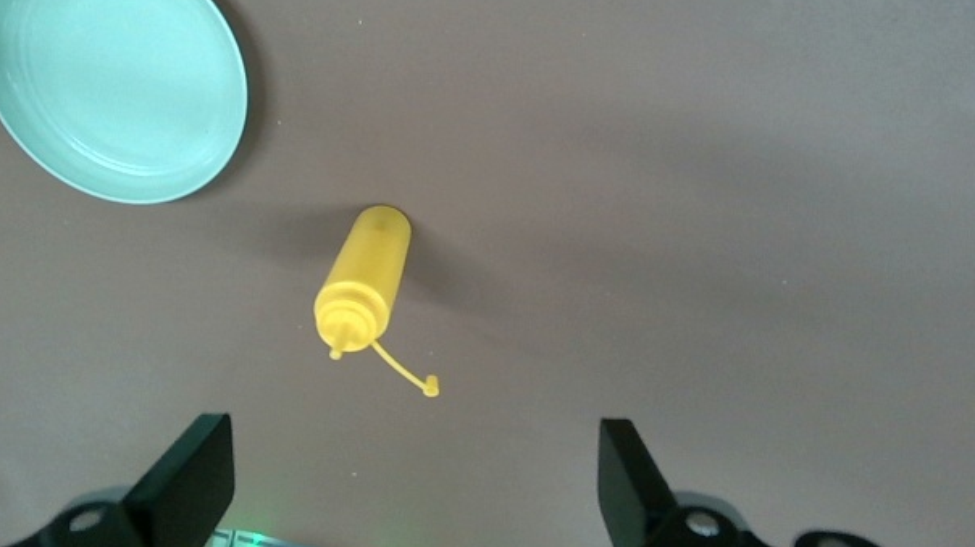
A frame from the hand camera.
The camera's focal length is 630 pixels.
Using the camera on the wrist, should the hand be nudged up or down to point right at the mint-green plate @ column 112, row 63?
Answer: up
Which side would I find the mint-green plate on relative to my fingers, left or right?
Answer: left
Is the gripper to the left of the yellow mustard bottle in the image?
Answer: no
Is the mint-green plate beyond where the jaws end up after a 16 centimeters advance along their pointing direction?
Answer: yes
How much more must the gripper move forward for its fingers to be level with the yellow mustard bottle, in cm?
Answer: 22.4 centimeters
